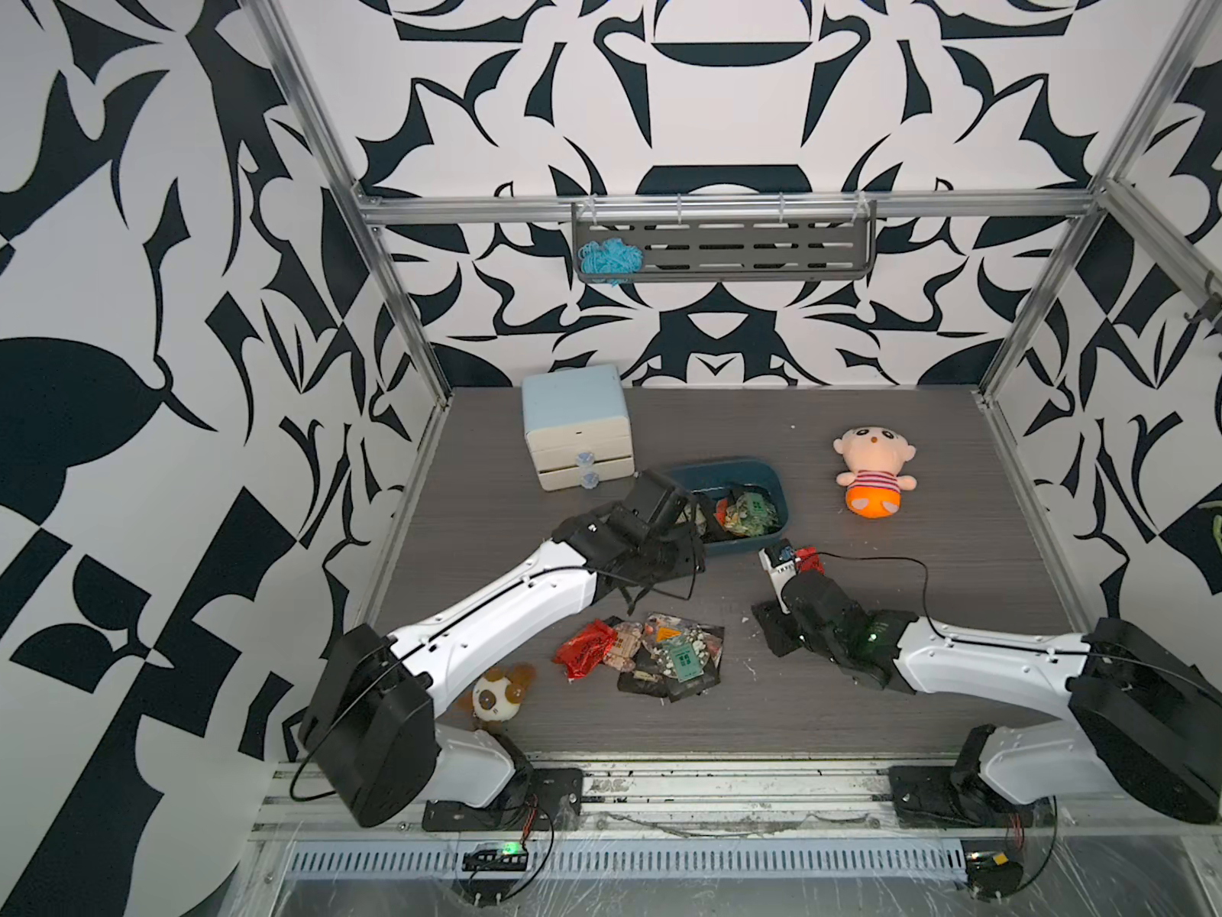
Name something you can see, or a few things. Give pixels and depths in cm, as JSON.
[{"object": "plush doll orange pants", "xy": [877, 456], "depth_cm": 102.3}, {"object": "small brown white plush dog", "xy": [493, 698], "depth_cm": 80.3}, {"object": "blue crumpled item on shelf", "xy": [611, 257], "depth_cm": 92.0}, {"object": "small blue cream drawer cabinet", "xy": [575, 419], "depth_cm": 96.7}]
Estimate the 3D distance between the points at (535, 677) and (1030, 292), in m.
1.098
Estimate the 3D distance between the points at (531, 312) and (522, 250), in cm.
14.1
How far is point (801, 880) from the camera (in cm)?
69.9
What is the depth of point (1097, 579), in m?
0.950
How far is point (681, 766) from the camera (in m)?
0.778
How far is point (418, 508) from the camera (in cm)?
104.9
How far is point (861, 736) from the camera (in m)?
0.805
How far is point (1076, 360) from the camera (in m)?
1.007
